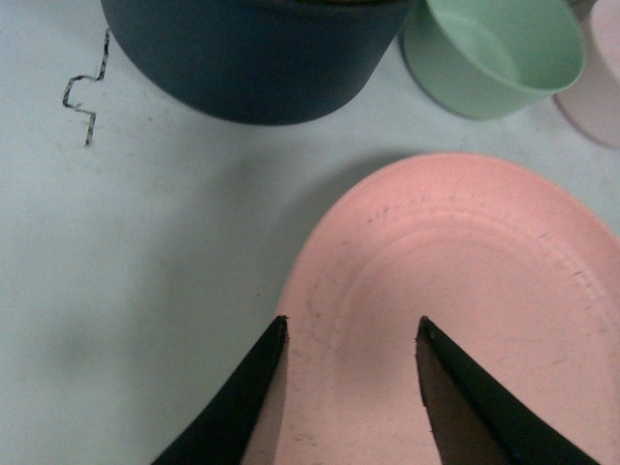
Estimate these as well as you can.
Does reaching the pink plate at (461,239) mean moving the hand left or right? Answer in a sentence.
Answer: For the pink plate at (461,239), it's right.
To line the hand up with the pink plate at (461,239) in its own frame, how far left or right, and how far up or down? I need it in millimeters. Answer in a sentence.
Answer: Shift 75 millimeters to the right and 37 millimeters down.
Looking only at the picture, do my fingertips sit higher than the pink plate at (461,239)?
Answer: No.
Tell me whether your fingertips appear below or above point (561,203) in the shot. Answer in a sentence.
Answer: The fingertips appear below point (561,203) in the shot.
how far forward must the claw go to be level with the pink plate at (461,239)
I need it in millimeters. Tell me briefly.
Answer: 105 millimeters in the pointing direction.
